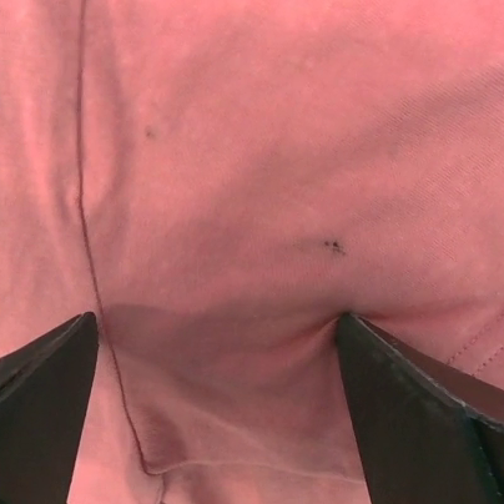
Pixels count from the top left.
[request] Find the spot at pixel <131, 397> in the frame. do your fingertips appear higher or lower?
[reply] higher
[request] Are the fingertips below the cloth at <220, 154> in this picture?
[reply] yes
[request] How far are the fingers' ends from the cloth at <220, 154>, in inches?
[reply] 2.0 inches
